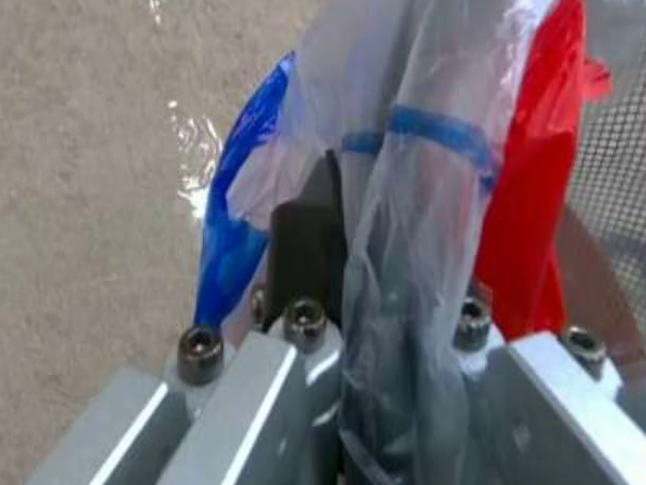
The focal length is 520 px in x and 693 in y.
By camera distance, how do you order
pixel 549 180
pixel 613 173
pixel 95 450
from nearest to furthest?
pixel 95 450, pixel 549 180, pixel 613 173

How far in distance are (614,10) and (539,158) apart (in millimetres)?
40

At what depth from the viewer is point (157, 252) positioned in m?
0.43

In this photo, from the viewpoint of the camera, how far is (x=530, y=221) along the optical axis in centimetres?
11.3

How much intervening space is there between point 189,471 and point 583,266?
189mm

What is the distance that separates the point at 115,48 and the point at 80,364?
20.6 centimetres

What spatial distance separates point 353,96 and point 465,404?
51 mm

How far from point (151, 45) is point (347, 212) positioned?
412 millimetres

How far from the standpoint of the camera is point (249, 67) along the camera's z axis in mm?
510

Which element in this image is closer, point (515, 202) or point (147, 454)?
point (147, 454)

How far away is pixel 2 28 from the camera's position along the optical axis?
405 millimetres

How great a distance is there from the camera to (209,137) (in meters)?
0.47

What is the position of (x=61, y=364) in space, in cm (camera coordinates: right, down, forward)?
(-19.4, 6.8, 38.5)

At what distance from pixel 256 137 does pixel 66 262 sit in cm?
30.5

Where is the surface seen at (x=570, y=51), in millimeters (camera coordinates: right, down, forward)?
(47, -27, 99)

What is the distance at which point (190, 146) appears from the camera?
0.47 meters

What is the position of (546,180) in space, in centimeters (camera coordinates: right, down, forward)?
(4.5, -1.0, 10.6)

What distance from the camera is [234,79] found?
1.639 ft

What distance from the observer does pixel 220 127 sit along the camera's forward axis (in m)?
0.48

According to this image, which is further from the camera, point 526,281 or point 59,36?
point 59,36

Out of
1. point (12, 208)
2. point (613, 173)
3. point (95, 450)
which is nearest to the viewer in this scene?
point (95, 450)

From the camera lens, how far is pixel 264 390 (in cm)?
7.9

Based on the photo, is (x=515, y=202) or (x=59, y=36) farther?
(x=59, y=36)
